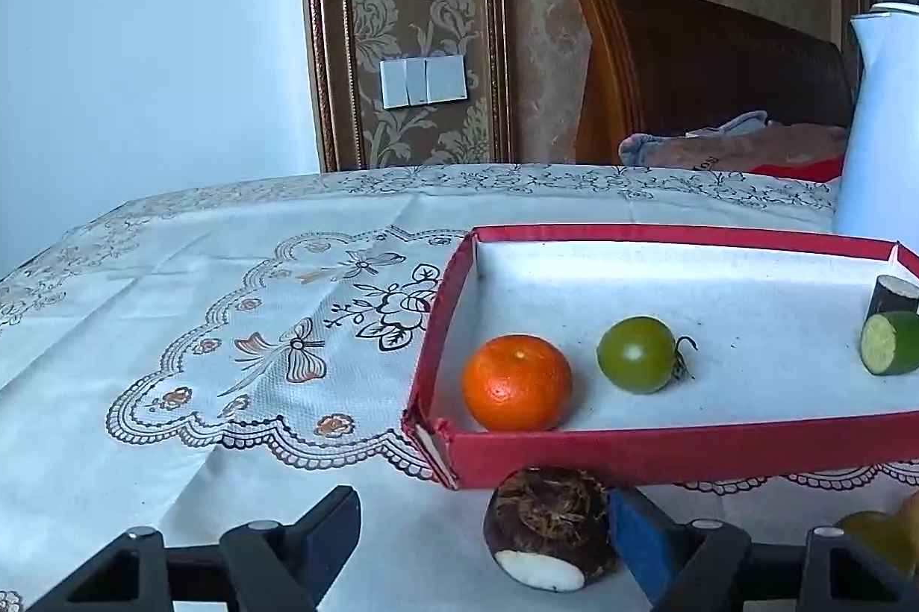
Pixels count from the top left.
[request] Please determine how far apart the round dark-green fruit near <871, 527> and the green tomato near <634, 352> are.
[reply] The vector from the round dark-green fruit near <871, 527> to the green tomato near <634, 352> has a length of 0.125 metres.
[request] How far into the scene is the round dark-green fruit near <871, 527>, counting from the camera?
[reply] Seen from the camera, the round dark-green fruit near <871, 527> lies at a depth of 0.137 metres.
[request] Using depth, how far is the orange fruit near <519, 379> from the wooden headboard near <676, 63>?
[reply] The segment joining the orange fruit near <519, 379> and the wooden headboard near <676, 63> has a length of 1.384 metres.
[request] Which is farther away in this picture, the orange fruit near <519, 379> or the wooden headboard near <676, 63>?
[reply] Out of the orange fruit near <519, 379> and the wooden headboard near <676, 63>, the one further from the camera is the wooden headboard.
[request] Measure the width of the green tomato near <634, 352> from the image.
[reply] The span of the green tomato near <634, 352> from edge to edge is 0.036 metres.
